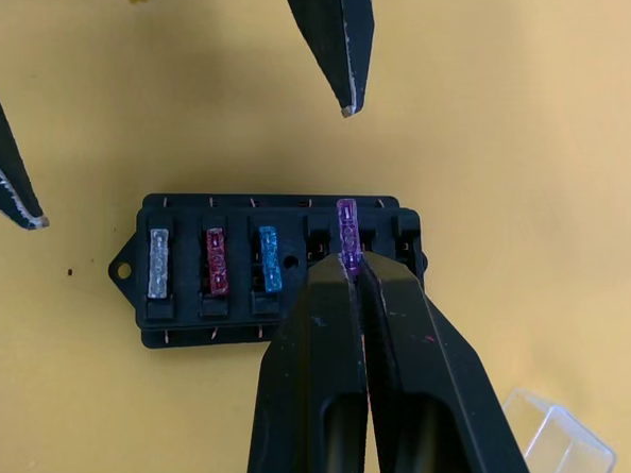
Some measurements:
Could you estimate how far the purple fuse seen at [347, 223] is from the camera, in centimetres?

about 10.7 centimetres

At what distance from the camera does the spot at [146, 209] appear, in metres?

about 0.125 metres

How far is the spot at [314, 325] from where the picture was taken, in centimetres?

about 6.7 centimetres

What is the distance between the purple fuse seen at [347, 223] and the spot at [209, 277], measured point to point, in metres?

about 0.046 metres

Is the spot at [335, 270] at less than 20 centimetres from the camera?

yes

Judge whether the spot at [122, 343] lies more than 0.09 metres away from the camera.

yes

